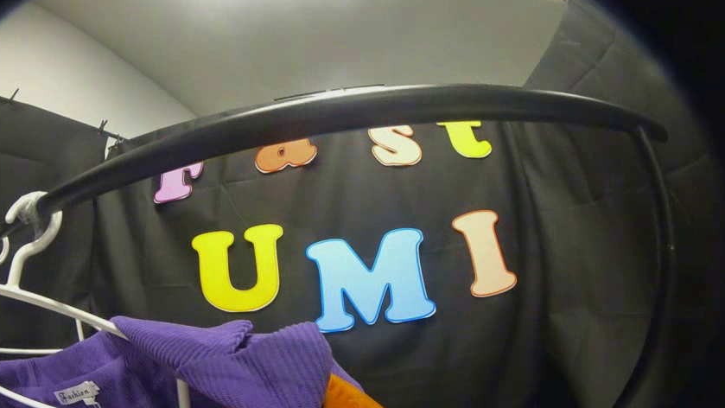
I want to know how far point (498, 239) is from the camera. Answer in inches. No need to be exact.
37 inches.
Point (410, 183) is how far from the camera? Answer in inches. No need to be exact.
41 inches.
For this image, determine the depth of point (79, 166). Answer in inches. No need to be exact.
34 inches.
